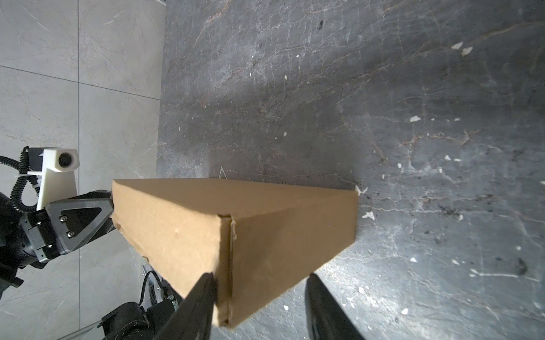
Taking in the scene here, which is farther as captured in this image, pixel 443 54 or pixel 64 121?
pixel 64 121

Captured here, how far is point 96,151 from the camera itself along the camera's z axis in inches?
21.64

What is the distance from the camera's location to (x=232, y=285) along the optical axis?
93mm

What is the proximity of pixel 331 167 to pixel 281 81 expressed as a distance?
12.8 centimetres

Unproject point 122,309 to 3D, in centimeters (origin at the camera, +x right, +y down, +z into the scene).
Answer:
(-33.7, 29.3, 43.3)

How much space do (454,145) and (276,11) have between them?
252 millimetres

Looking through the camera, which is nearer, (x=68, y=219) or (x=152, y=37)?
(x=68, y=219)

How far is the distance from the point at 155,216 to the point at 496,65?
0.857 ft

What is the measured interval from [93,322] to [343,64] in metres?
1.007

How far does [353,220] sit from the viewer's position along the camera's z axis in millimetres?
203

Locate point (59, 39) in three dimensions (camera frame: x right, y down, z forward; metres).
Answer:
(-0.513, -0.296, 0.449)

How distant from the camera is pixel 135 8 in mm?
540

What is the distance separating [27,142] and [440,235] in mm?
784

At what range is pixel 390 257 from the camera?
193 millimetres

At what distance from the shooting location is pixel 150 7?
565 mm

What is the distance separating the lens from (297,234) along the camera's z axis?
0.422ft

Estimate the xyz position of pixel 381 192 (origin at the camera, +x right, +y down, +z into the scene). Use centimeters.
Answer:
(10.2, 2.0, 19.6)

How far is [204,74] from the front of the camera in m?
0.401

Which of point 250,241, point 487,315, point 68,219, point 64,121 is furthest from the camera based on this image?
point 64,121

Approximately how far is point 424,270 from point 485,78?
0.469 feet

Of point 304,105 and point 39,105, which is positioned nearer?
point 304,105

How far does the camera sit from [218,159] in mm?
374

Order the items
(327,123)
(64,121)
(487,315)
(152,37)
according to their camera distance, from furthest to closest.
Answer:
1. (152,37)
2. (64,121)
3. (327,123)
4. (487,315)
